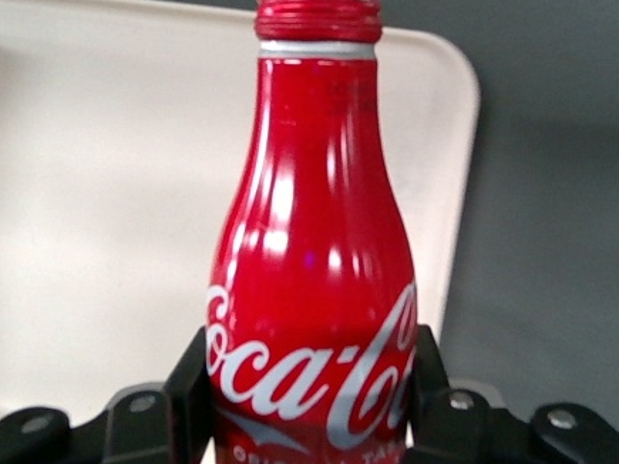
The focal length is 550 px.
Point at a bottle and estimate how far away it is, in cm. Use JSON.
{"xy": [312, 312], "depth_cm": 11.5}
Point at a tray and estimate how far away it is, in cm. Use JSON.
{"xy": [90, 127], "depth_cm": 32.1}
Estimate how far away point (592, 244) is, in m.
0.276
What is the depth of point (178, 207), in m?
0.312
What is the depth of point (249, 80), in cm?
30.4
